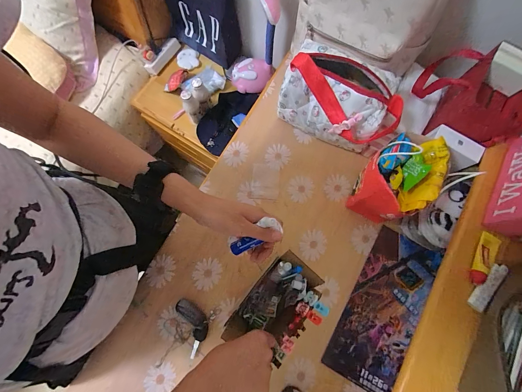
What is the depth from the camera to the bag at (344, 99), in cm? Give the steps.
Edges: (284, 74), (399, 124)
True size parallel to the image plane ≈ 24.4 cm
Size in the image = √((399 - 284)² + (124 - 74)²) = 125 px
Focal length ≈ 250 px
Distance = focal length × true size / size in the image = 250 × 24.4 / 125 = 48.8 cm
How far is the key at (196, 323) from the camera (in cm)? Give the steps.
Edges: (178, 300), (195, 355)
True size parallel to the image plane ≈ 10.9 cm
Size in the image = √((195 - 178)² + (355 - 300)²) = 58 px
Distance = focal length × true size / size in the image = 250 × 10.9 / 58 = 47.0 cm
